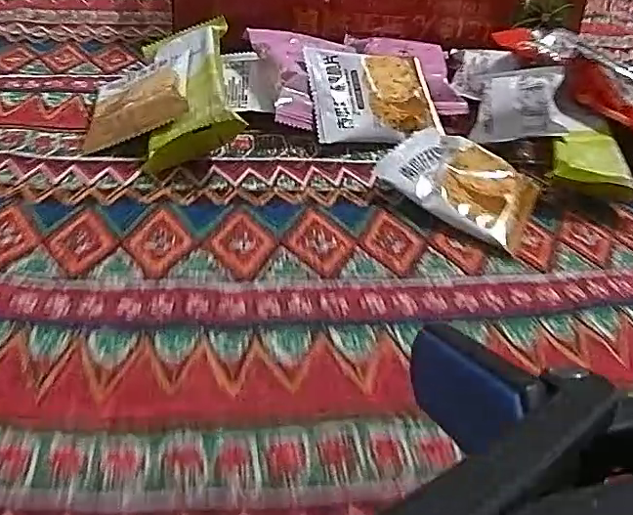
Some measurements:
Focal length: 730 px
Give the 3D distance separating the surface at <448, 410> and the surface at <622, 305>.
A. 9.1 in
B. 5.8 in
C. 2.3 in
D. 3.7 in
A
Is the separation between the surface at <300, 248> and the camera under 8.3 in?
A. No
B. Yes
A
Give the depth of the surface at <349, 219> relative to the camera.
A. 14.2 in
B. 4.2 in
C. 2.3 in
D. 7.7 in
A
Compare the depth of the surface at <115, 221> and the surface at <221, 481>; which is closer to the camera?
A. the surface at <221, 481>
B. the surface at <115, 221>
A
